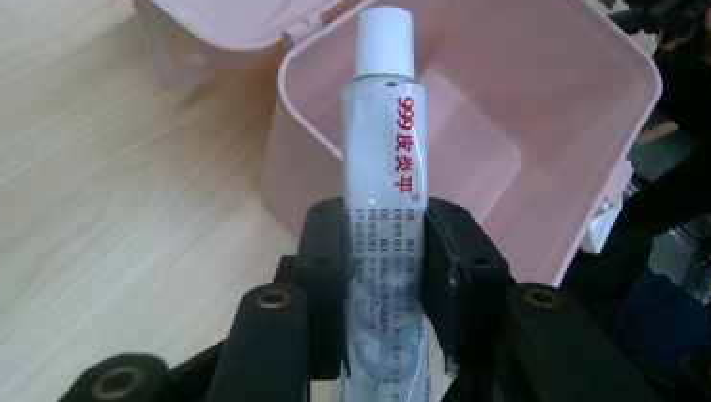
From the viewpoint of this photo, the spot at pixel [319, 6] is 21.9 cm away.
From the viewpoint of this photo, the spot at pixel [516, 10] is 30.4 cm away.
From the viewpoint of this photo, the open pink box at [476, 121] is 37.5 cm away.
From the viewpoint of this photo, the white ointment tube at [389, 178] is 9.9 cm away.
